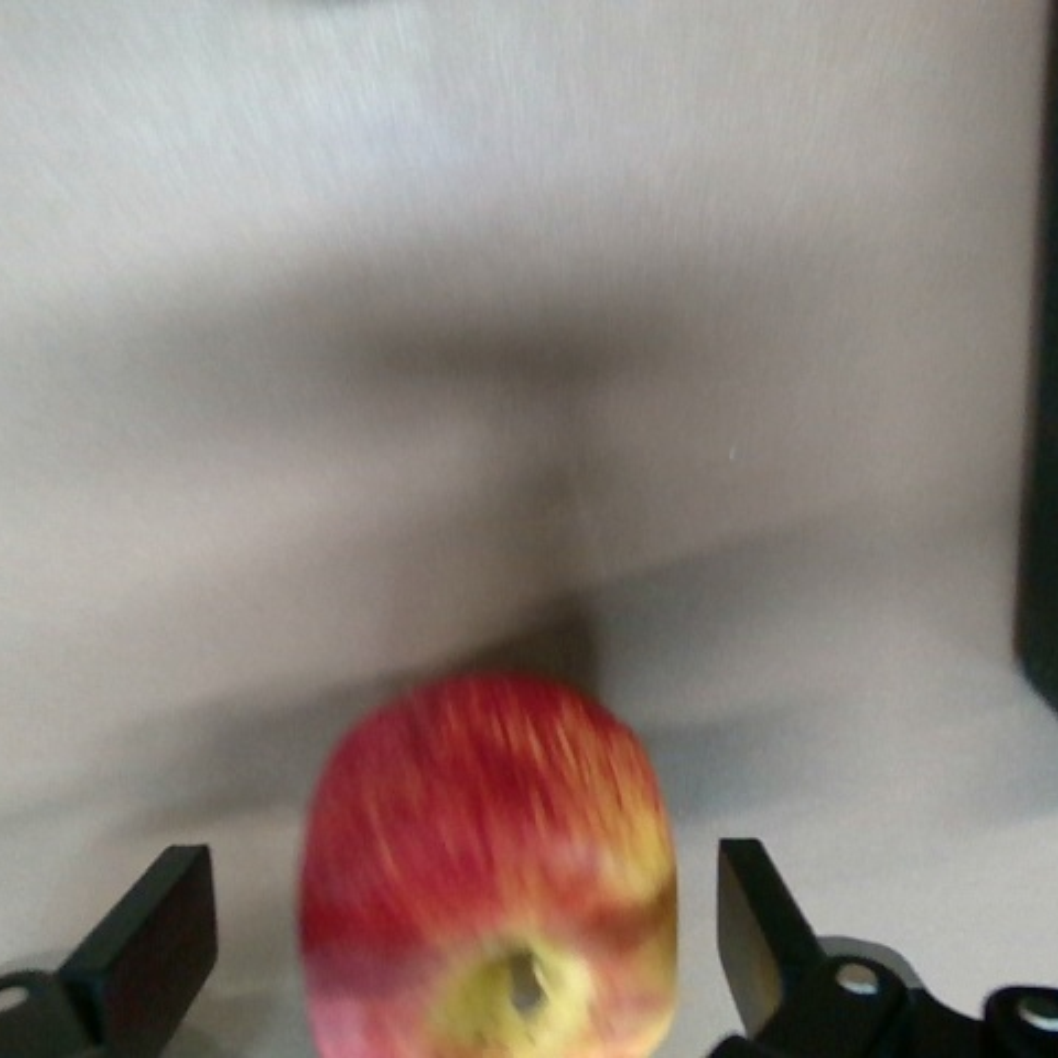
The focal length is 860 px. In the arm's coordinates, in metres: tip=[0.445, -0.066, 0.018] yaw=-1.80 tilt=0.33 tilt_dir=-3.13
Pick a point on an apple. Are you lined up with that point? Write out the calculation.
Apple: pixel (486, 871)
Going straight down, the gripper lands at: (471, 861)
Error right in the picture: about 0.002 m
Error up in the picture: about 0.025 m
Picture right, in the arm's axes = (cos(yaw), sin(yaw)) = (cos(-1.80), sin(-1.80)) = (-0.227, -0.974)
Picture up, in the arm's axes = (-sin(yaw), cos(yaw)) = (0.974, -0.227)
Move = error right * picture right + error up * picture up = 0.002 * (-0.227, -0.974) + 0.025 * (0.974, -0.227) = (0.024, -0.008) m
New position = tip + move = (0.445, -0.066) + (0.024, -0.008) = (0.469, -0.074) m
Distance to move = sqrt(0.024^2 + (-0.008)^2) = 0.025 m
Lined up (within 0.02 m)? 0.025 >= 0.02, so no
